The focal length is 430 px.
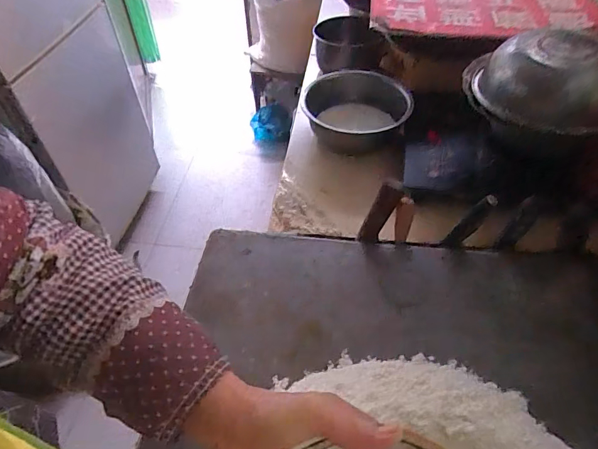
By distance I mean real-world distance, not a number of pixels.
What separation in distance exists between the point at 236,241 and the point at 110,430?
30.74 inches

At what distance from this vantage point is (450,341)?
1.791 feet

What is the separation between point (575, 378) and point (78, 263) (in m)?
0.559

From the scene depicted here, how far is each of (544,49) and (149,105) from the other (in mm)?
2360

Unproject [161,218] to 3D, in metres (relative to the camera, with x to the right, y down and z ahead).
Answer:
(-0.625, -0.027, 1.943)

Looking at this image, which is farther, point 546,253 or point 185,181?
point 185,181

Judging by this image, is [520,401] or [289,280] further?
[289,280]

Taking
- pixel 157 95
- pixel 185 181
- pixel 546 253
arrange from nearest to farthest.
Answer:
pixel 546 253 → pixel 185 181 → pixel 157 95

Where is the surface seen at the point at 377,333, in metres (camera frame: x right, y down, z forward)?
(0.102, 0.142, 0.559)

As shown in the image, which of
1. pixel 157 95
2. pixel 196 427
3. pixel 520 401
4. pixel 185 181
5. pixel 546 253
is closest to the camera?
pixel 196 427

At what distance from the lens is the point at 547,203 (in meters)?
0.588

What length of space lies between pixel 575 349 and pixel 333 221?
370 mm

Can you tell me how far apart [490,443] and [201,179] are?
6.117ft

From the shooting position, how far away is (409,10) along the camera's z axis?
89.7 centimetres

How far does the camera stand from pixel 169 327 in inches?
12.87

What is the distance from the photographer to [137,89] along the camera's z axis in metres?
2.332

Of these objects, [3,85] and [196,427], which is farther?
[3,85]

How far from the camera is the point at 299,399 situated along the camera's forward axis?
12.04 inches

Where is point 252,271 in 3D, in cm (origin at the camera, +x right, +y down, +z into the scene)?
(-6.8, 7.0, 62.9)

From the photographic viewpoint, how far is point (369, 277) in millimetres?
618

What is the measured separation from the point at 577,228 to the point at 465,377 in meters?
0.285

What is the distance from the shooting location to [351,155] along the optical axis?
0.798 m

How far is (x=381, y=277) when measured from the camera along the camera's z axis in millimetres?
619
